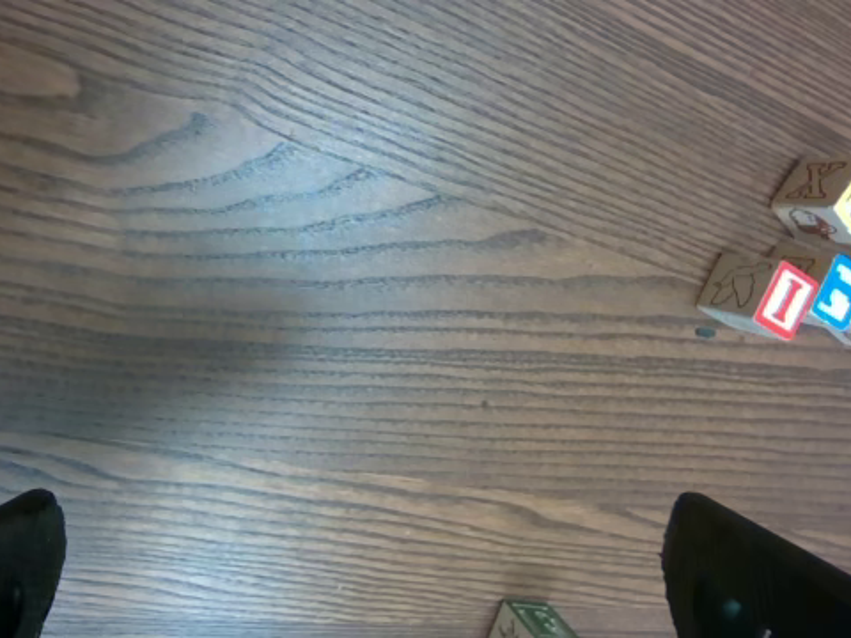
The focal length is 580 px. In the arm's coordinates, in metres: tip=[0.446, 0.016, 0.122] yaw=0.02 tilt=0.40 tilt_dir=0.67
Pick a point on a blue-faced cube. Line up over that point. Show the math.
Blue-faced cube: at (843, 277)
Going straight down, the gripper lands at: (242, 340)
Error right in the picture ≈ 0.275 m
Error up in the picture ≈ 0.018 m
Picture right, in the arm's axes = (cos(yaw), sin(yaw)) = (cos(0.02), sin(0.02)) = (1.000, 0.020)
Picture up, in the arm's axes = (-sin(yaw), cos(yaw)) = (-0.020, 1.000)
Move = error right × picture right + error up × picture up = 0.275 × (1.000, 0.020) + 0.018 × (-0.020, 1.000) = (0.275, 0.024) m
Target = tip + move = (0.446, 0.016) + (0.275, 0.024) = (0.721, 0.040) m
Length of the move = √(0.275² + 0.024²) = 0.276 m
Already lined up (within 0.02 m)? 0.276 ≥ 0.02, so no
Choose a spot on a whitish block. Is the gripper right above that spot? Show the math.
Whitish block: at (835, 195)
Going straight down, the gripper lands at: (242, 340)
Error right in the picture ≈ 0.263 m
Error up in the picture ≈ 0.056 m
Picture right, in the arm's axes = (cos(yaw), sin(yaw)) = (cos(0.02), sin(0.02)) = (1.000, 0.020)
Picture up, in the arm's axes = (-sin(yaw), cos(yaw)) = (-0.020, 1.000)
Move = error right × picture right + error up × picture up = 0.263 × (1.000, 0.020) + 0.056 × (-0.020, 1.000) = (0.262, 0.061) m
Target = tip + move = (0.446, 0.016) + (0.262, 0.061) = (0.708, 0.077) m
Length of the move = √(0.262² + 0.061²) = 0.269 m
Lined up (within 0.02 m)? 0.269 ≥ 0.02, so no
